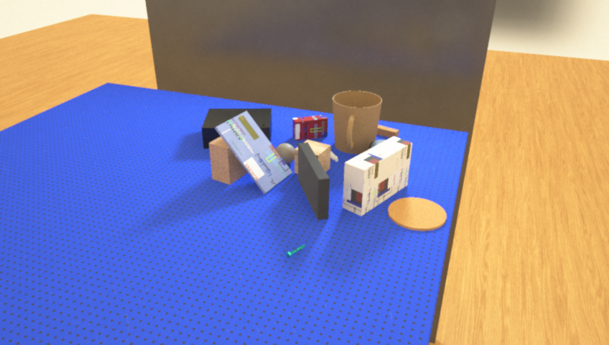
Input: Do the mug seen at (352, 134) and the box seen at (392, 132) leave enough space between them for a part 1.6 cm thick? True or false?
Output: True.
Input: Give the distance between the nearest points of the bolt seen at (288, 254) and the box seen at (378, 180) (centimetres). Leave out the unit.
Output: 12.1
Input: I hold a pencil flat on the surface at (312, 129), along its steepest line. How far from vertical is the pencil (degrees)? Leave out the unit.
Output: 0
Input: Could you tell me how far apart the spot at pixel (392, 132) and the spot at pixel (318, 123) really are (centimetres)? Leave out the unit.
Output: 15.5
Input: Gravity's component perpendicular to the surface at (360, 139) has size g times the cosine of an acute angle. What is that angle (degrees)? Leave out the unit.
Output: 85
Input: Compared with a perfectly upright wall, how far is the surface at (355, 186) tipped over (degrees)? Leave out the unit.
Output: 0
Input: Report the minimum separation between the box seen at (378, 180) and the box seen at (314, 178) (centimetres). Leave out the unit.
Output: 3.1
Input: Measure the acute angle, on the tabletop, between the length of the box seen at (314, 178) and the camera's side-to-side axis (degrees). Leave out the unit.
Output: 76
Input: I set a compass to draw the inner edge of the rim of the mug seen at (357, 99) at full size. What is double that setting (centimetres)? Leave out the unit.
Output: 9.3
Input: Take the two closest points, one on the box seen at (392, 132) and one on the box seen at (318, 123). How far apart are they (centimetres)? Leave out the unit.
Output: 10.1
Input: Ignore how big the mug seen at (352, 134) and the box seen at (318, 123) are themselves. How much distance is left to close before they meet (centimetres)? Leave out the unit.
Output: 2.3
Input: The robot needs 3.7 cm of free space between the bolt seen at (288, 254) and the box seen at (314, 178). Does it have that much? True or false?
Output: True.
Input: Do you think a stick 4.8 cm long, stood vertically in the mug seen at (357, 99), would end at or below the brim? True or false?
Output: True.
